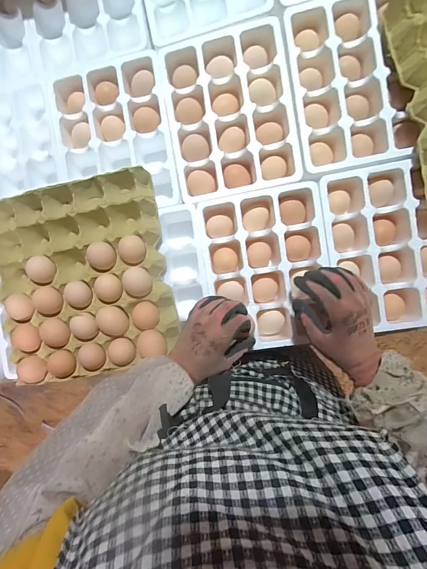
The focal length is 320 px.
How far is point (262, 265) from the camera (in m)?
0.48
